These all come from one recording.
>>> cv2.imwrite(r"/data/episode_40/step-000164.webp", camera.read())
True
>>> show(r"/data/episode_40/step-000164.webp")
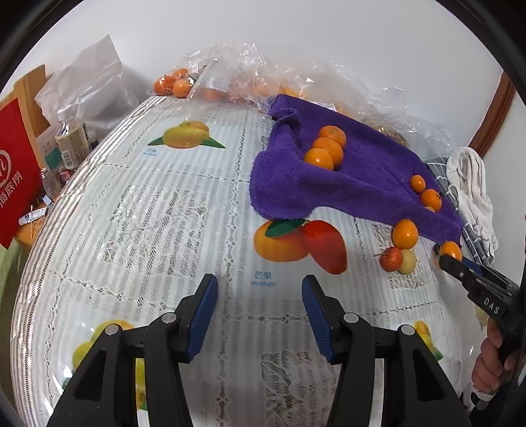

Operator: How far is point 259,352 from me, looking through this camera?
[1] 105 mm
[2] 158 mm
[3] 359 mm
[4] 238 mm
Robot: 1
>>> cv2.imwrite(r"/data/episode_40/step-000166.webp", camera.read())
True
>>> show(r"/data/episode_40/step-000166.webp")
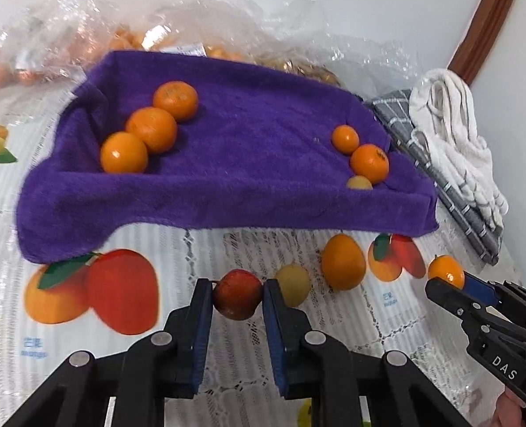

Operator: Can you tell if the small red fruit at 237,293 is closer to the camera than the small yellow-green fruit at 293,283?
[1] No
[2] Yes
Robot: 2
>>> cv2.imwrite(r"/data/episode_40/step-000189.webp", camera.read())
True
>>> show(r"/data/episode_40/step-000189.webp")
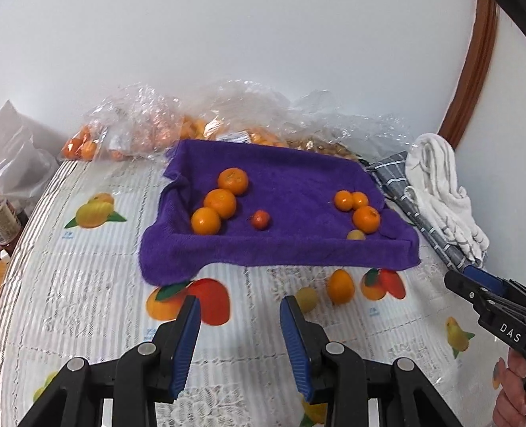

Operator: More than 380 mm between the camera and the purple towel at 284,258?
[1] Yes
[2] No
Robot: 2
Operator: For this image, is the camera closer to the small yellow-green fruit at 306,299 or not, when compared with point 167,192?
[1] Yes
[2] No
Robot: 1
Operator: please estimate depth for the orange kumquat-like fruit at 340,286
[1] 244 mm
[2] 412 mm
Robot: 1
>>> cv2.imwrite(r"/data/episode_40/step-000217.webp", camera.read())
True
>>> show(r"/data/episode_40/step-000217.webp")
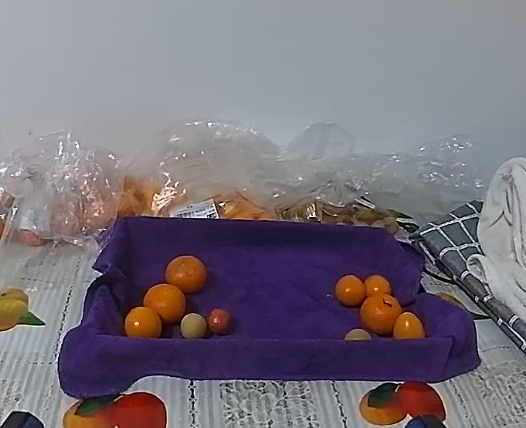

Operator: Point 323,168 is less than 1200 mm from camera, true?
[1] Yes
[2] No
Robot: 1
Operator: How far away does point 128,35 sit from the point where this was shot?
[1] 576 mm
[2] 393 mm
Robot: 1
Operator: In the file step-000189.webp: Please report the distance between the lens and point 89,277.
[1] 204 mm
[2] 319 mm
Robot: 1
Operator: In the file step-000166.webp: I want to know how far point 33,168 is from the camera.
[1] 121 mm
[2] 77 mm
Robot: 1
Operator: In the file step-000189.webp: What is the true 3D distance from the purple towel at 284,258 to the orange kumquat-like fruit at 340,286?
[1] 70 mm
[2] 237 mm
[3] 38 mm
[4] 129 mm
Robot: 1
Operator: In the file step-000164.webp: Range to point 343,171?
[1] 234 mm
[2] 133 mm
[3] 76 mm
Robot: 1
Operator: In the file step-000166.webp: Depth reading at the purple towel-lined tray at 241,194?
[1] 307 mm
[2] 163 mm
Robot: 2
